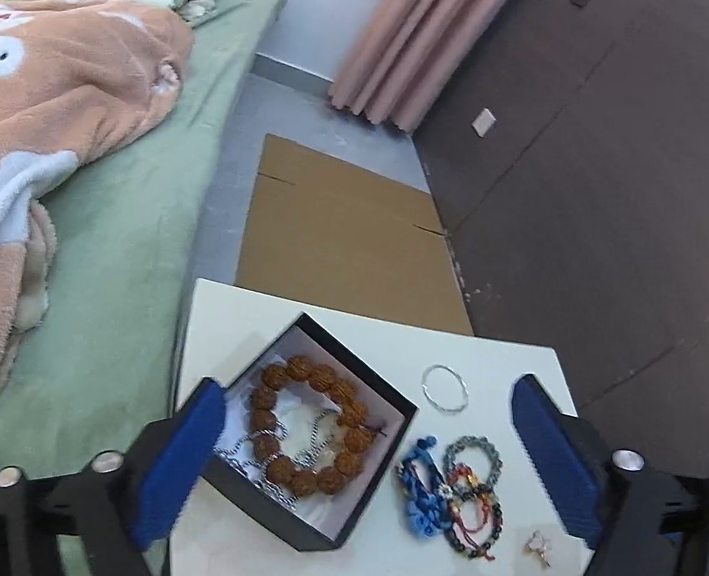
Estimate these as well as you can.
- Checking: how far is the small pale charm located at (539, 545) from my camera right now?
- about 29.0 cm
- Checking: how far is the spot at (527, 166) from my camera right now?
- about 108.0 cm
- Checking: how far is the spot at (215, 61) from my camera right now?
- about 54.4 cm
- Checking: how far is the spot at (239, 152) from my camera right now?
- about 115.6 cm
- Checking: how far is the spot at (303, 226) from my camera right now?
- about 109.5 cm
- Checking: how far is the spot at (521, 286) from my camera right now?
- about 102.4 cm
